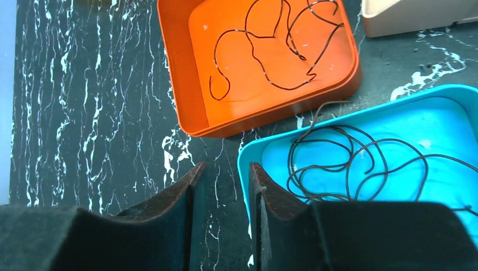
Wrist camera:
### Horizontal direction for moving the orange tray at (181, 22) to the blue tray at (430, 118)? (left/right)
Right

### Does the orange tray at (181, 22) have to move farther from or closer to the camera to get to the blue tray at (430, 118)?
Closer

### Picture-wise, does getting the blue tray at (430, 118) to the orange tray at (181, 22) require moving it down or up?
Up

